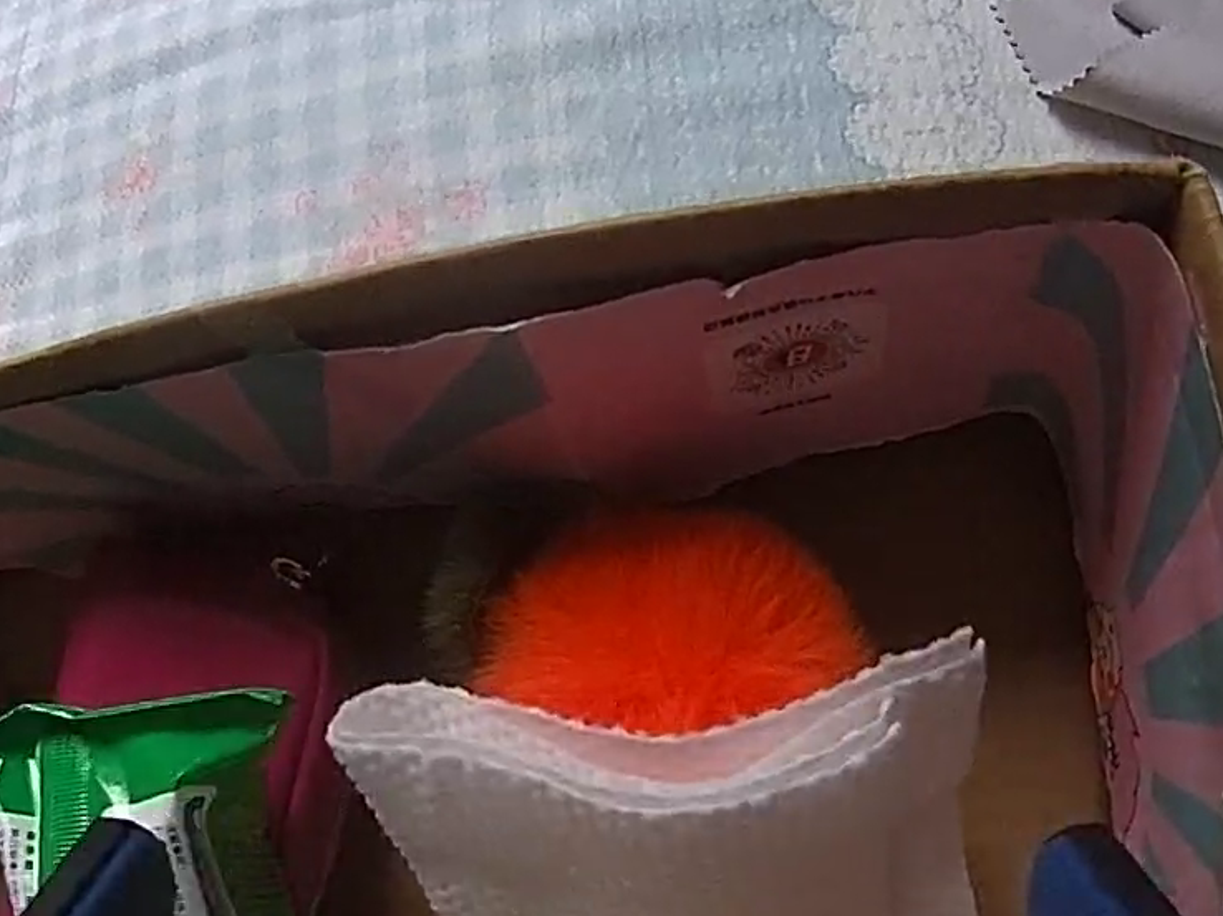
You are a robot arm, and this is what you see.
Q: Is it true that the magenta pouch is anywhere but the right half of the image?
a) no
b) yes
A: b
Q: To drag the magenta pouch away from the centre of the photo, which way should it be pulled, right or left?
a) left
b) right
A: a
